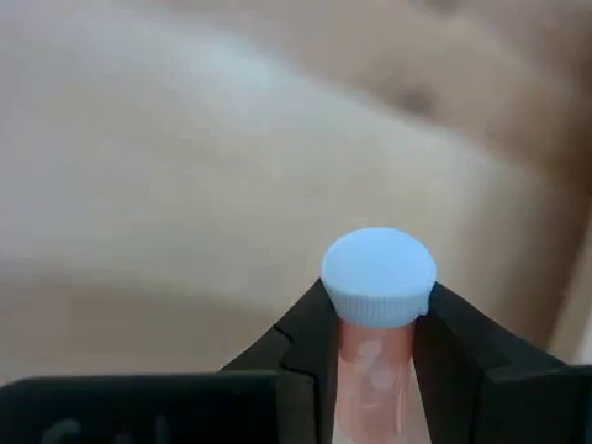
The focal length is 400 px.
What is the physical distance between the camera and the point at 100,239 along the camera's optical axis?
0.448ft

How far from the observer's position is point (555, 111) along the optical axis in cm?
17.5

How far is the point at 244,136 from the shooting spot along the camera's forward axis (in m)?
0.144

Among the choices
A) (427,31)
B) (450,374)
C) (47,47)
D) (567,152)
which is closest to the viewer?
(450,374)

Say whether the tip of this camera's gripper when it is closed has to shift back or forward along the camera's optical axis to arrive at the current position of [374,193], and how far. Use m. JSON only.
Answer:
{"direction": "forward", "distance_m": 0.050}

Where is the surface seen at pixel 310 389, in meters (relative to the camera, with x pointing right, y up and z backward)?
(0.002, -0.026, -0.062)

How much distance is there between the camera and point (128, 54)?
13.3cm

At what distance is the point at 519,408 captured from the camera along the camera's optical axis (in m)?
0.048

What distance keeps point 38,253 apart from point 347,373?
0.343 feet

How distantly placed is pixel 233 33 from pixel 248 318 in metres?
0.102

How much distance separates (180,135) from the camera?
0.139 meters

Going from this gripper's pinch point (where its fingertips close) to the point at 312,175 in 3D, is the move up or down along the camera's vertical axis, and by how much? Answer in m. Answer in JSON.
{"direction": "up", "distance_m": 0.038}

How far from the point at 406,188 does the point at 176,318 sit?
0.332ft

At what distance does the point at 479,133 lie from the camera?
16.6 cm

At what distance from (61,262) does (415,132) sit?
13.5cm

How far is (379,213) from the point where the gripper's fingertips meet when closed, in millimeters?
58

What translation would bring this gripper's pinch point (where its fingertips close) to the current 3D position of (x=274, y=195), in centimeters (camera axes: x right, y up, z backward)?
(-2.8, 3.0, -4.1)

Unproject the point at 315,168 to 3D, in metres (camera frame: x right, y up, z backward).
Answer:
(0.008, 0.020, -0.151)

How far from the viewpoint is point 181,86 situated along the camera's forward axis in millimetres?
137

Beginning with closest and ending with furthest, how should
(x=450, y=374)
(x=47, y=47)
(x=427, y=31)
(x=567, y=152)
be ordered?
(x=450, y=374), (x=47, y=47), (x=427, y=31), (x=567, y=152)

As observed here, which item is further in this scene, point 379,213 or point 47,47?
point 379,213

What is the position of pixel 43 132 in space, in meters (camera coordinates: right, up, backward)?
(-0.077, 0.027, -0.129)

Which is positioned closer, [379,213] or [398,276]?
[398,276]

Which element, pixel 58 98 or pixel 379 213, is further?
pixel 379 213

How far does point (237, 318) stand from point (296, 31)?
0.107m

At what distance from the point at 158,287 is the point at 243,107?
0.228ft

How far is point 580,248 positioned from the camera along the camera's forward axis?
187 mm
